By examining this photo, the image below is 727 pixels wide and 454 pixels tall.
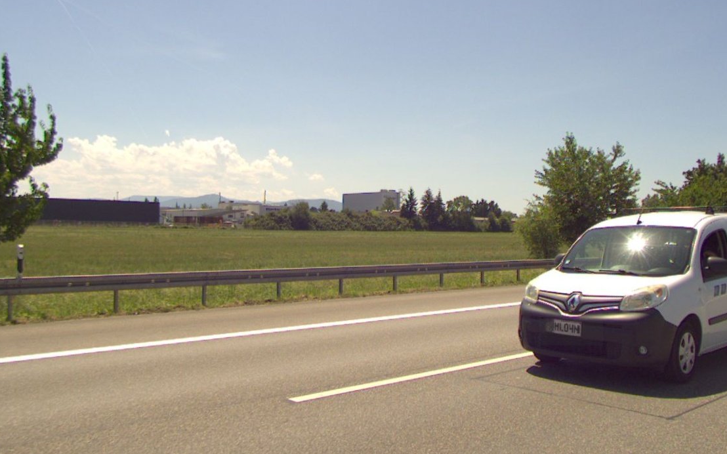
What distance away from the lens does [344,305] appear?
45.6 ft

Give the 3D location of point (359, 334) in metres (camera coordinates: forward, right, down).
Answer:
(9.88, -0.06, 1.58)

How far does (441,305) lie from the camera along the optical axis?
14.0 m

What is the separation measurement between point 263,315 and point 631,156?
96.1ft

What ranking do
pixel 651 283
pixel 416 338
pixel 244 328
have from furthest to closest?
pixel 244 328, pixel 416 338, pixel 651 283

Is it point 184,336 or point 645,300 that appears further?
point 184,336

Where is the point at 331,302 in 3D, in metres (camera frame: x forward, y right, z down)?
(14.57, -0.72, 1.63)

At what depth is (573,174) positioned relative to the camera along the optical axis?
34364mm

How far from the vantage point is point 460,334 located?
32.3 ft

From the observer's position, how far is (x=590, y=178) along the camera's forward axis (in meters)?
34.6

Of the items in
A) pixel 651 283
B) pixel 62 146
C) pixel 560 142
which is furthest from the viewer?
pixel 560 142

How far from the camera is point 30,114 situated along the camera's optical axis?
16.9m

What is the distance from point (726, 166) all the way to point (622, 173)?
19.7 meters

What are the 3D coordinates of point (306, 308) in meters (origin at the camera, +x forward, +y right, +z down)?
(13.31, -1.16, 1.62)

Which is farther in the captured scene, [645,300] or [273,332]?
[273,332]

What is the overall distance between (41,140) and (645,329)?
16.8 meters

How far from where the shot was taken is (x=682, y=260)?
8293 mm

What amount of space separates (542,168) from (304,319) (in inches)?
1113

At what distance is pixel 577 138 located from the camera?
36.4 m

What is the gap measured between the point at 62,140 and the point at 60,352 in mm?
10558

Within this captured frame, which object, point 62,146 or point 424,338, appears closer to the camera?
point 424,338

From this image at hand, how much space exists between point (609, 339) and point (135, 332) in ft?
22.3

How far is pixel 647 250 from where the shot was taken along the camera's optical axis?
354 inches
